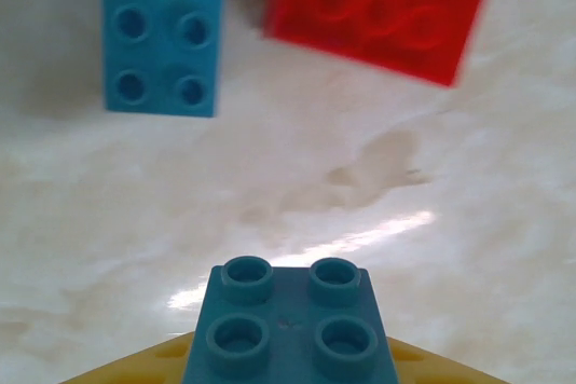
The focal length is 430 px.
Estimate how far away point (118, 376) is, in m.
0.071
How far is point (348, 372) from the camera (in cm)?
6.2
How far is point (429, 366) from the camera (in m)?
0.076
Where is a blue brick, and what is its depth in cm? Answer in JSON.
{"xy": [289, 376], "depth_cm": 6.2}
